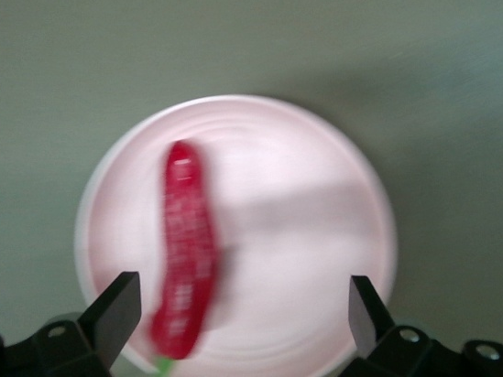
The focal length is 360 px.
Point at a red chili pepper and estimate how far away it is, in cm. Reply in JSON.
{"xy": [190, 239], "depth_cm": 21.6}
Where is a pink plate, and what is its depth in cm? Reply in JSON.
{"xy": [300, 205], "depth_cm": 23.6}
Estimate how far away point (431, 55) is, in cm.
23.0
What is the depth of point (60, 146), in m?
0.247
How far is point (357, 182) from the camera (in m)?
0.223
